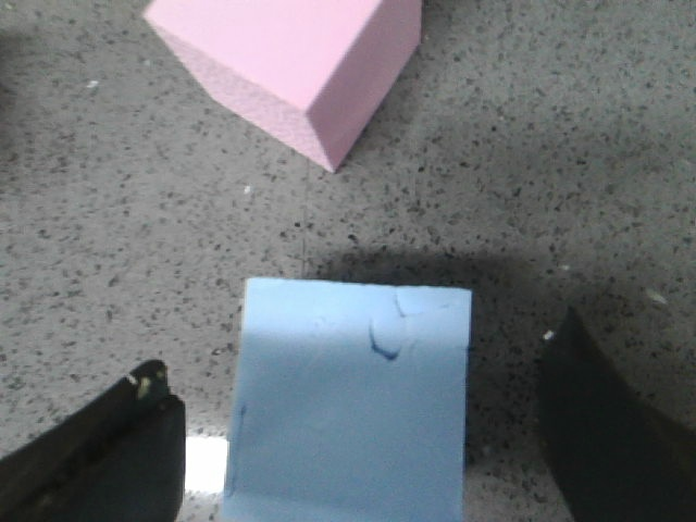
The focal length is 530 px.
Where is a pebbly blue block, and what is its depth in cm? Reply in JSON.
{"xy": [346, 430], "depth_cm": 13.3}
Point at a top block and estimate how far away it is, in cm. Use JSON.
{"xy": [302, 67], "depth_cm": 15.1}
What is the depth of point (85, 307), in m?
0.21
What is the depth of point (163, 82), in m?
0.22
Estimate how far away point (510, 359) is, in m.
0.19
